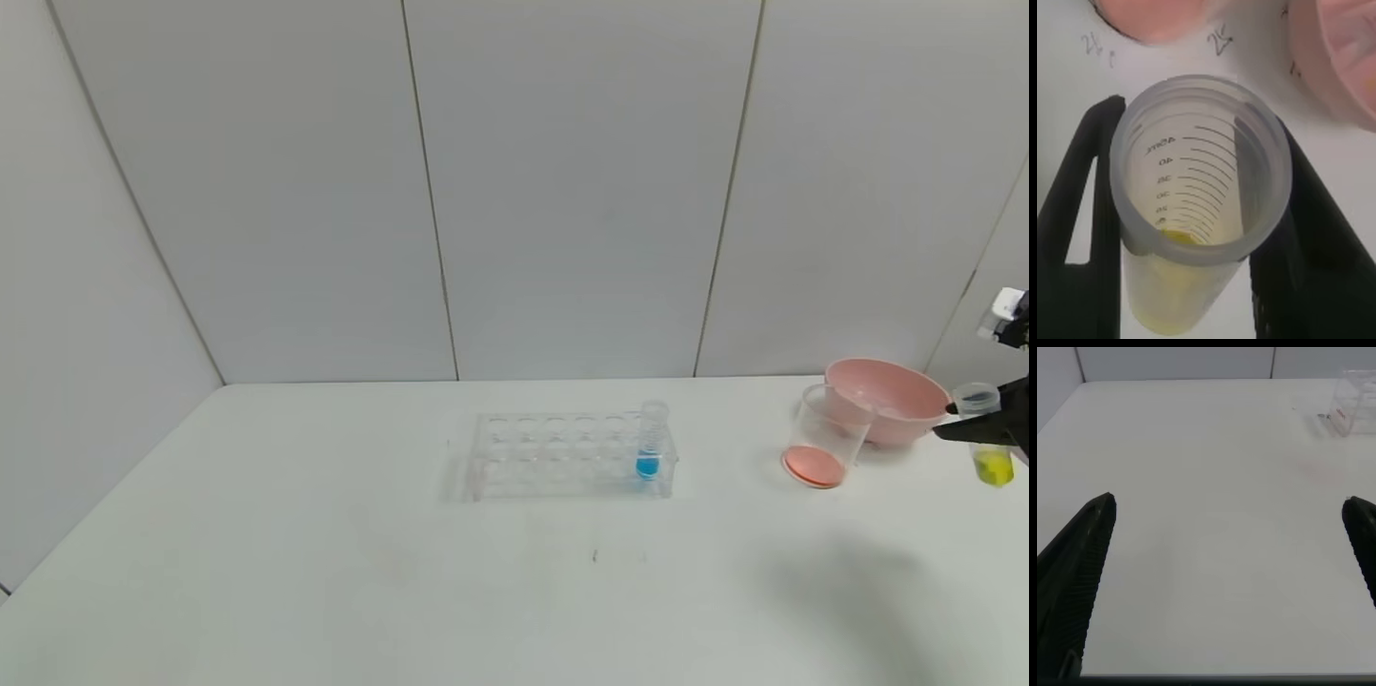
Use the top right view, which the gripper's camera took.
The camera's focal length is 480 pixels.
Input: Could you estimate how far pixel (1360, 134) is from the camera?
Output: 13.3 inches.
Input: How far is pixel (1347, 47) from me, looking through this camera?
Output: 12.6 inches.
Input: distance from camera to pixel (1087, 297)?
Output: 2.7 inches.
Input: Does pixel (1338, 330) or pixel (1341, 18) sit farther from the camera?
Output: Pixel (1341, 18).
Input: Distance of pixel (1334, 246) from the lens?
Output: 3.3 inches.
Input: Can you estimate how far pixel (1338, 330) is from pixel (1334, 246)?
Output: 0.6 inches.
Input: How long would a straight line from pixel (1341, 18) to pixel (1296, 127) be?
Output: 3.1 inches.
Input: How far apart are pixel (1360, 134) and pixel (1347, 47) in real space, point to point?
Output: 2.4 inches.
